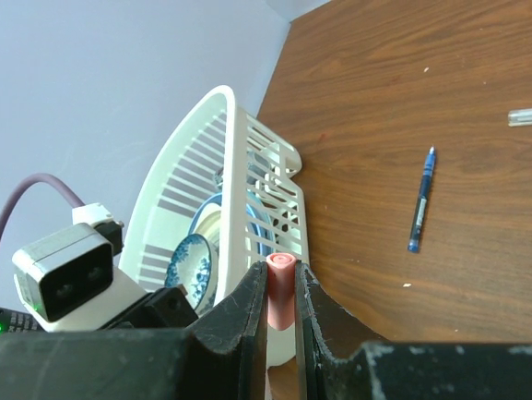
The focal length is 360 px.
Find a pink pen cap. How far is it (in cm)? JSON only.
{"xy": [280, 262], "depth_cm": 14.0}
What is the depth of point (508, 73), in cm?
36.7
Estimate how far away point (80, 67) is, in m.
0.592
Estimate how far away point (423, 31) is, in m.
0.475
